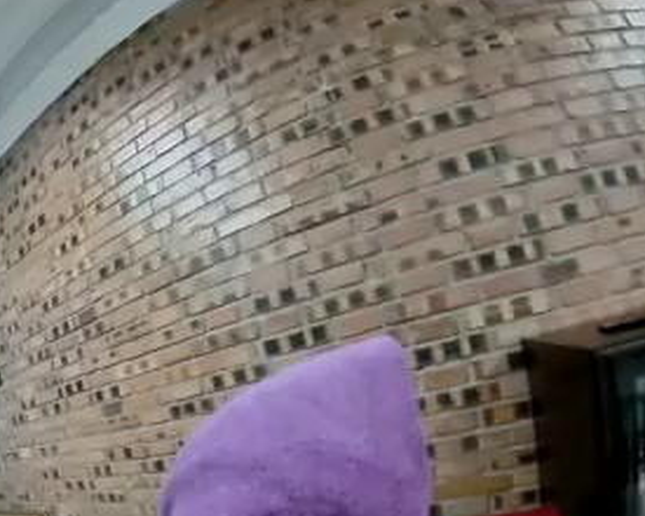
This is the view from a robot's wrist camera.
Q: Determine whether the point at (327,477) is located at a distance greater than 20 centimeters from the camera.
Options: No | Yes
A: No
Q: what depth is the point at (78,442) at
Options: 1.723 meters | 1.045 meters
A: 1.045 meters
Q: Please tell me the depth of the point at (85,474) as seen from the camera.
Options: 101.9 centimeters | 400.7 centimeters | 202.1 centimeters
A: 101.9 centimeters
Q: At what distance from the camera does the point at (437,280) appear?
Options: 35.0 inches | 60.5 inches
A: 35.0 inches
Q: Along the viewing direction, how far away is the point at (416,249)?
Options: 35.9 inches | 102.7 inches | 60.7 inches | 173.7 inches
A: 35.9 inches
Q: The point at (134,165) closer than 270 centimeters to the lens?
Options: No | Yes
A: Yes
